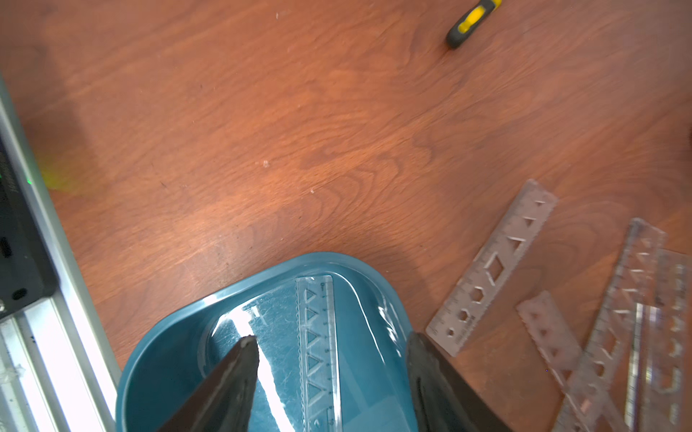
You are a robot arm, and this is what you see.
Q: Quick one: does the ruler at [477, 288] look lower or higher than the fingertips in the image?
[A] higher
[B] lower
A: A
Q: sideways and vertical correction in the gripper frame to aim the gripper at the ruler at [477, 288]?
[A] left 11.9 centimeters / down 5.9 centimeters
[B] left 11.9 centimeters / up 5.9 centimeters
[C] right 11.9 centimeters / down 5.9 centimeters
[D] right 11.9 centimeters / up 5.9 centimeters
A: C
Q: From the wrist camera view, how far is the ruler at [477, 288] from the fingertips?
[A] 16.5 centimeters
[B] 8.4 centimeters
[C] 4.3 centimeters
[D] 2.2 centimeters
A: A
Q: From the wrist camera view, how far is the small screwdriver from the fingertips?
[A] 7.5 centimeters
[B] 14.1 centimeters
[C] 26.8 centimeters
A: C
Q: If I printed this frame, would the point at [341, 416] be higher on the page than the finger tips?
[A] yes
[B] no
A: B
